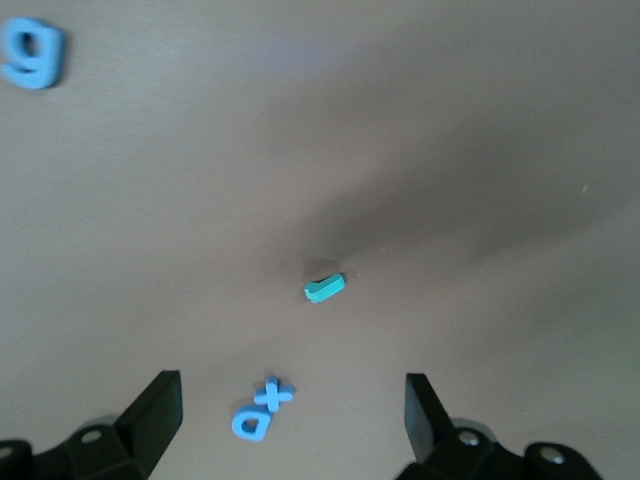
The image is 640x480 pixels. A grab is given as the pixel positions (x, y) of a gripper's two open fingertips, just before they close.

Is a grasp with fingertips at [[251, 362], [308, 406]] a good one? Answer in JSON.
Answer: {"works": true}

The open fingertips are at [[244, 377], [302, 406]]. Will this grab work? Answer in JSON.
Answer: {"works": true}

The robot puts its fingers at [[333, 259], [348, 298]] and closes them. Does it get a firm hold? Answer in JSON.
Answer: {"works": true}

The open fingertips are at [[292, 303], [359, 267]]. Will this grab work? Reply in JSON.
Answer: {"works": true}

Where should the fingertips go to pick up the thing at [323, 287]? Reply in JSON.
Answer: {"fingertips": [[316, 266], [332, 302]]}

